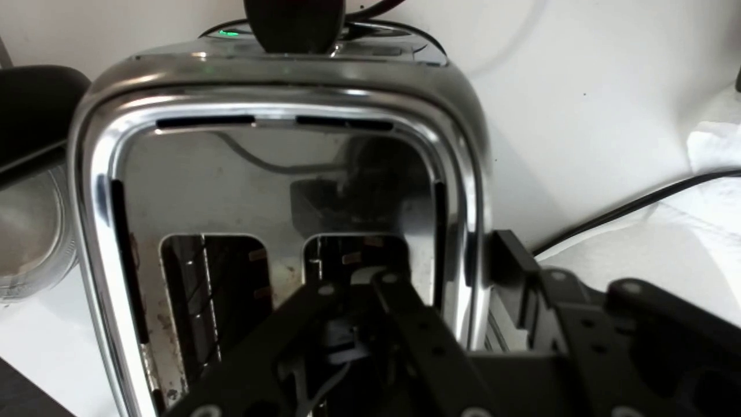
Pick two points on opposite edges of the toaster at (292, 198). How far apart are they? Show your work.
True span ≈ 13.5 cm
Edges: (80, 242), (491, 157)
Span in the image = √((491 - 80)² + (242 - 157)²) = 420 px
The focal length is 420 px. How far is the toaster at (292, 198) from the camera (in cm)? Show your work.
Depth = focal length · true span / span in the image = 420 · 13.5 / 420 = 13.5 cm
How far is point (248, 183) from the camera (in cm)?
13.4
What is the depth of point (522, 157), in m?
0.332
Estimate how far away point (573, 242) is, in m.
0.353
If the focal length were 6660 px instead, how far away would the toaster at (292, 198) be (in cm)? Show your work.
Depth = focal length · true span / span in the image = 6660 · 13.5 / 420 = 214.1 cm
